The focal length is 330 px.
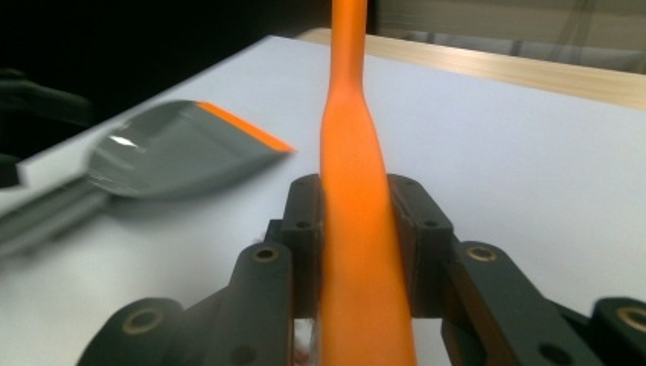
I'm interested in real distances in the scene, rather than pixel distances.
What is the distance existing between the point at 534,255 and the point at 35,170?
49.0 centimetres

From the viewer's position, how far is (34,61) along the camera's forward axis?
0.564 metres

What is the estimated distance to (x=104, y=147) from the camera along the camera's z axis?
317mm

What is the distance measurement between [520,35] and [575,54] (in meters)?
0.190

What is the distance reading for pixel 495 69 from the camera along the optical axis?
387 mm

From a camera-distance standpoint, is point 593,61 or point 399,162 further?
point 593,61

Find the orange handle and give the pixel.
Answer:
[358, 229]

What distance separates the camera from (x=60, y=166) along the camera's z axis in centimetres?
37.0

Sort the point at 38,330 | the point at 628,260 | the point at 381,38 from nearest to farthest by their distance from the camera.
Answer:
the point at 628,260 → the point at 38,330 → the point at 381,38

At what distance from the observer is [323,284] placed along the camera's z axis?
7.8 centimetres

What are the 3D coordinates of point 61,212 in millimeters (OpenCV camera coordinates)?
(-209, 24, 263)

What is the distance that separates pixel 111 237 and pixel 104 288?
5.1cm

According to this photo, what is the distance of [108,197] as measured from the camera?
1.015ft

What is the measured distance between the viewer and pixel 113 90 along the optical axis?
654mm

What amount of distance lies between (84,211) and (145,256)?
0.104 metres

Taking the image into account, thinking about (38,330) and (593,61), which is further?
(593,61)

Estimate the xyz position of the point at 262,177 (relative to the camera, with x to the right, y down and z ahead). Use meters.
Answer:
(-0.052, -0.004, 0.290)

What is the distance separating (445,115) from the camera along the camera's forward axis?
0.308 m
